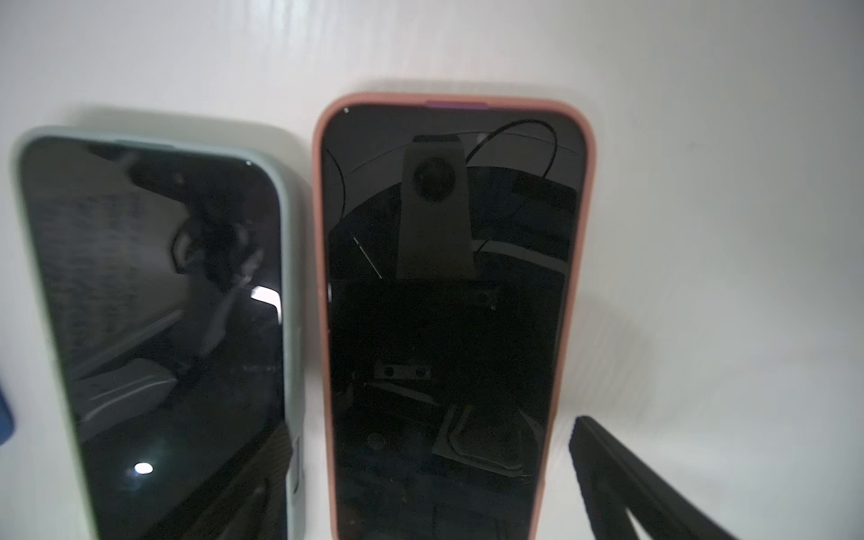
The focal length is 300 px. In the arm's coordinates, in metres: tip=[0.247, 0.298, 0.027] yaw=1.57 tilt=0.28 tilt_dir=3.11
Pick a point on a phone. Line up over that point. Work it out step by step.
Phone: at (451, 190)
Where the gripper would land: (429, 423)
Error right in the image ≈ 0.006 m
Error up in the image ≈ 0.071 m
Image right, in the arm's axes = (cos(yaw), sin(yaw)) = (cos(1.57), sin(1.57)) = (0.001, 1.000)
Image up, in the arm's axes = (-sin(yaw), cos(yaw)) = (-1.000, 0.001)
Move = error right × image right + error up × image up = 0.006 × (0.001, 1.000) + 0.071 × (-1.000, 0.001) = (-0.071, 0.006) m
New position = tip + move = (0.247, 0.298) + (-0.071, 0.006) = (0.176, 0.304) m
Distance to move = √((-0.071)² + 0.006²) = 0.071 m
Lined up already (within 0.02 m)? 0.071 ≥ 0.02, so no
